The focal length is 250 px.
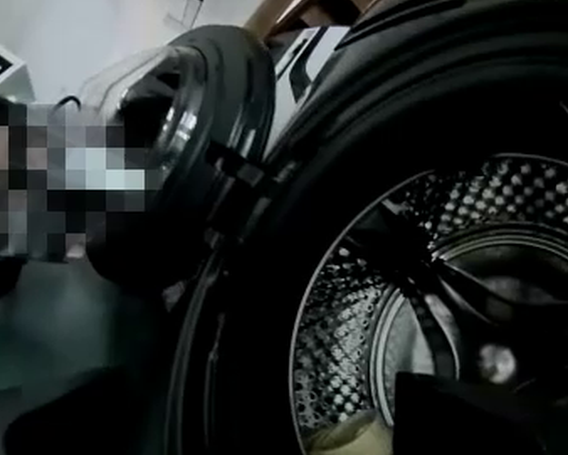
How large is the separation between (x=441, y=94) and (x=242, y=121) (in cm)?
19.3

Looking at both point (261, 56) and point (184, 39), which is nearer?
point (261, 56)

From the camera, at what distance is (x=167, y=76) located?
302 millimetres

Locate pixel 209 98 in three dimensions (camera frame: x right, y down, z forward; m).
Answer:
(-0.090, -0.162, 0.292)

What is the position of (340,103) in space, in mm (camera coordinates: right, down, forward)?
(55, -120, 234)

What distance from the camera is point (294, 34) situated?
0.75 m

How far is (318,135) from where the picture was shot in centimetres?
24.6

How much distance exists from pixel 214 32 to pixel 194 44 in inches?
1.52

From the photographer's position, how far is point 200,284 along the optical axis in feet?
0.85

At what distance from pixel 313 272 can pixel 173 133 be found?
0.23 meters

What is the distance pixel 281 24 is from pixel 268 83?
1.53 m

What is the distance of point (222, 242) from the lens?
0.27m

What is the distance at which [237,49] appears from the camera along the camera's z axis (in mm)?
310

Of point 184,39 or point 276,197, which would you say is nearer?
point 276,197

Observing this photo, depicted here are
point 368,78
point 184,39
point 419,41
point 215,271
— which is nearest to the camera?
point 419,41

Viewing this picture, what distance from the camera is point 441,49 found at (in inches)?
6.39

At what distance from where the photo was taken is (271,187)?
262 millimetres

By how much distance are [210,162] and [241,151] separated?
0.04 m

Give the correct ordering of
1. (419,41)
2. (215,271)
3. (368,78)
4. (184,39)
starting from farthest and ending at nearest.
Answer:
(184,39), (215,271), (368,78), (419,41)

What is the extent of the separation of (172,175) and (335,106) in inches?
7.59

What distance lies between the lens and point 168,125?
0.920 feet

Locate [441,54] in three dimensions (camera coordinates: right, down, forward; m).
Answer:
(0.121, -0.134, 0.162)

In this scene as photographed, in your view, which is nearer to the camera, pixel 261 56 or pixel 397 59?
pixel 397 59
